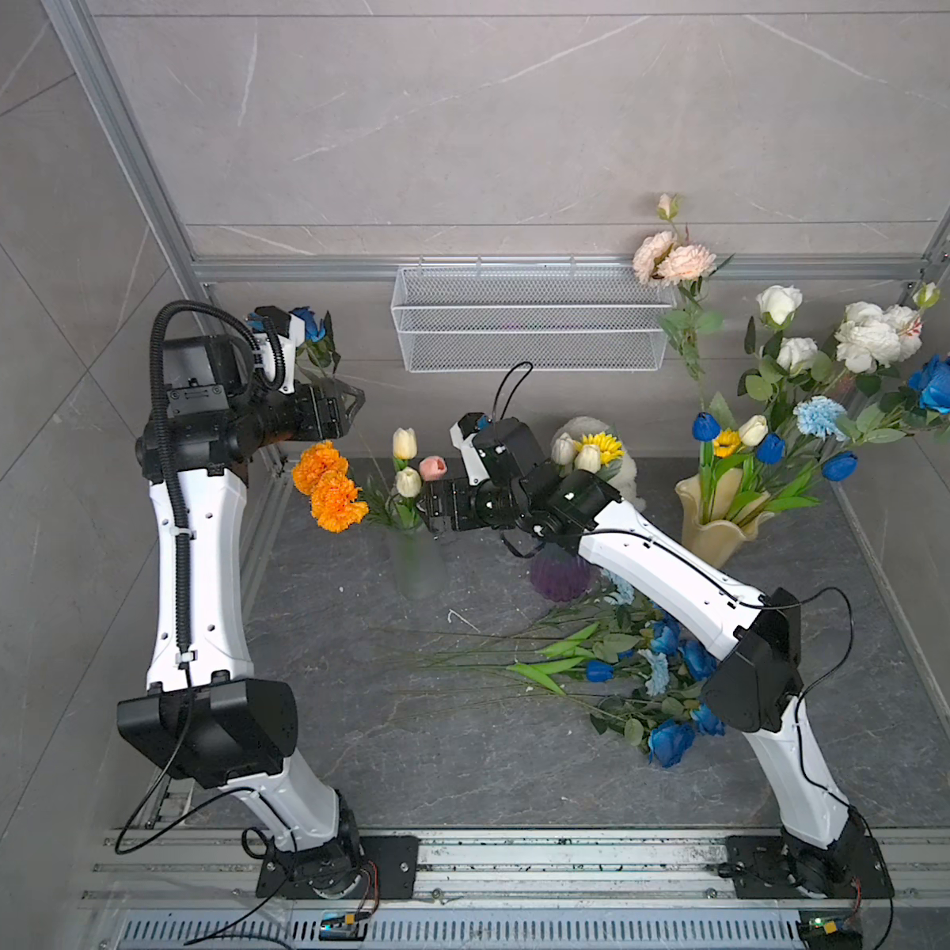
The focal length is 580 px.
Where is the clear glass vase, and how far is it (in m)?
(421, 564), 1.044 m
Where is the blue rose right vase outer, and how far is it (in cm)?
(944, 384), 61.0 cm
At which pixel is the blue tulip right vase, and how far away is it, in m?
(841, 467), 0.755 m
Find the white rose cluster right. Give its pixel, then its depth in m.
(870, 336), 0.730 m
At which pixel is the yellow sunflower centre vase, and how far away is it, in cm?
(610, 447), 85.7 cm
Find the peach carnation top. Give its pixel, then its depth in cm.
(657, 260), 82.3 cm
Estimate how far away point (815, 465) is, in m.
0.781
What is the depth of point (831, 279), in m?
0.969
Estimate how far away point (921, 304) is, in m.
0.752
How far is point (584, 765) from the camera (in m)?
0.837
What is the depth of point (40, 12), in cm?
67.4
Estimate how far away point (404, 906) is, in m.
0.731
